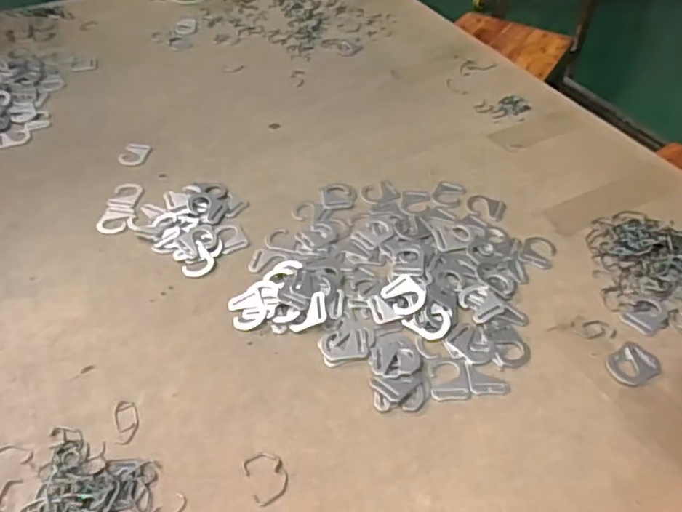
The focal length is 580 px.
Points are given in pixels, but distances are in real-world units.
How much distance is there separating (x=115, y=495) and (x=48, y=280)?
0.906ft

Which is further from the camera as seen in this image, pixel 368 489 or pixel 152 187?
pixel 152 187

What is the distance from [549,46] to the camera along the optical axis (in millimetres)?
1347

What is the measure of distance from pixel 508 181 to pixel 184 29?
0.671 m

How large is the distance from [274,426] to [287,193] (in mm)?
314

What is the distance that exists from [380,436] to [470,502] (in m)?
0.088

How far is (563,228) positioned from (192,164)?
47.2 centimetres

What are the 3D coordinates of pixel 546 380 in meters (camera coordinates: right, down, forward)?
(0.187, 0.113, 0.528)

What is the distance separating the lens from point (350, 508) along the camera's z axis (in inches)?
17.74

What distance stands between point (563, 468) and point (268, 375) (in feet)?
0.861

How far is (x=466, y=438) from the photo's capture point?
489mm

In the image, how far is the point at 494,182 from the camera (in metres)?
0.730

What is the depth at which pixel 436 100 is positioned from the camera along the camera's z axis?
0.868 metres

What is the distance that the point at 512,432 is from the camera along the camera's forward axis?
495mm

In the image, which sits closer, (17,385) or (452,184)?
(17,385)

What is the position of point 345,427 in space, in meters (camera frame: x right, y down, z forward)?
(0.004, 0.148, 0.501)

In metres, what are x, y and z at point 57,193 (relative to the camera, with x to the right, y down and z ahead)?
(-0.349, -0.077, 0.715)

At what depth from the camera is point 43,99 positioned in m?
0.884

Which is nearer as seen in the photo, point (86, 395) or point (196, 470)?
point (196, 470)

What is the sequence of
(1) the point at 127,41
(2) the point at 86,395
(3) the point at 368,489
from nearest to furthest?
(3) the point at 368,489 → (2) the point at 86,395 → (1) the point at 127,41

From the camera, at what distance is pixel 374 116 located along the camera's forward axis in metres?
0.837

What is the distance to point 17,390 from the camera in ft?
1.732

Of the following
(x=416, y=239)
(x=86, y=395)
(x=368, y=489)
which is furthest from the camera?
(x=416, y=239)
